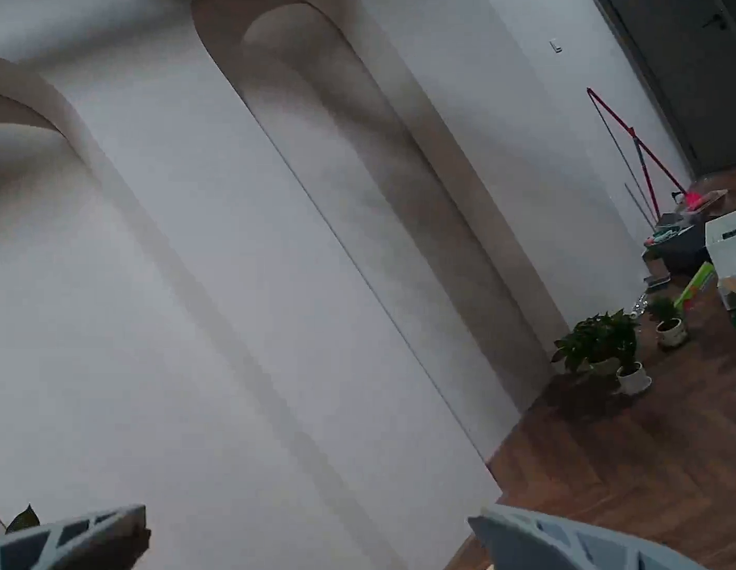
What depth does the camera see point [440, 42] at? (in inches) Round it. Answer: 92 in.
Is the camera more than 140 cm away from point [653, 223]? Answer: Yep.
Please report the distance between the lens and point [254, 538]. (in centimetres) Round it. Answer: 146 cm.
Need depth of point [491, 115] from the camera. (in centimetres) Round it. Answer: 238 cm.
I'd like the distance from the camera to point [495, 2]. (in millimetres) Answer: 3133 mm.
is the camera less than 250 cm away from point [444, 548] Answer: Yep.
